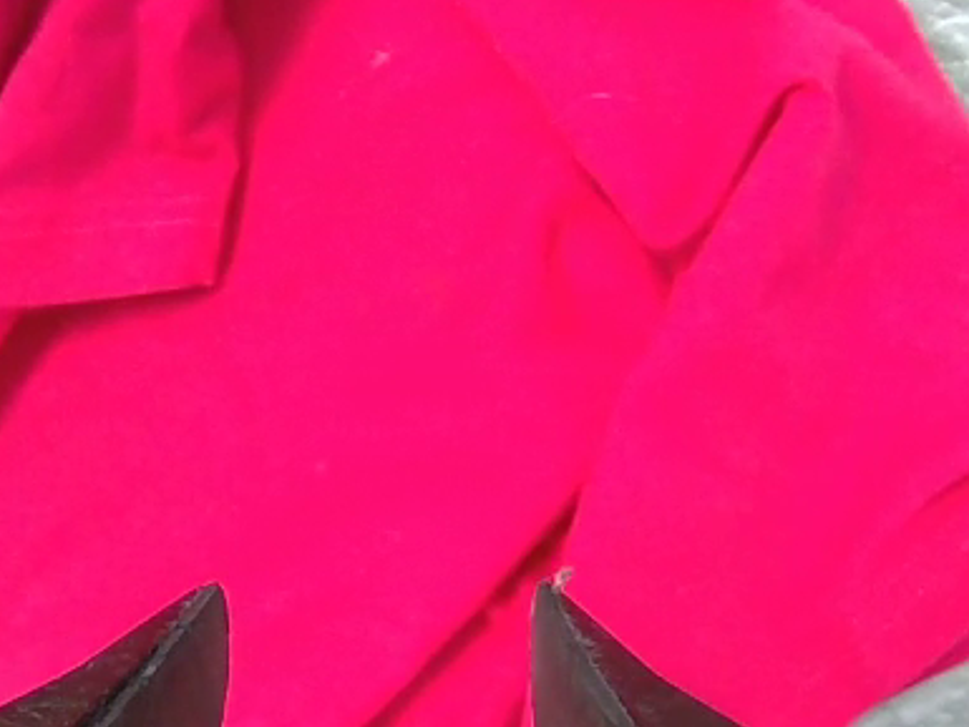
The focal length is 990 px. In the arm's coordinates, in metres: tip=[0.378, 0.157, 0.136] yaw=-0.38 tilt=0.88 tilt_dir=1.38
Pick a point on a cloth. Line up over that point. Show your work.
Cloth: pixel (366, 257)
Spot straight below the gripper: (486, 554)
Gap right in the picture ≈ -0.034 m
Gap up in the picture ≈ 0.079 m
Picture right, in the arm's axes = (cos(yaw), sin(yaw)) = (cos(-0.38), sin(-0.38)) = (0.929, -0.371)
Picture up, in the arm's axes = (-sin(yaw), cos(yaw)) = (0.371, 0.929)
Move = gap right × picture right + gap up × picture up = -0.034 × (0.929, -0.371) + 0.079 × (0.371, 0.929) = (-0.002, 0.086) m
New position = tip + move = (0.378, 0.157) + (-0.002, 0.086) = (0.376, 0.243) m
Length of the move = √((-0.002)² + 0.086²) = 0.086 m
Lined up already (within 0.02 m)? 0.086 ≥ 0.02, so no
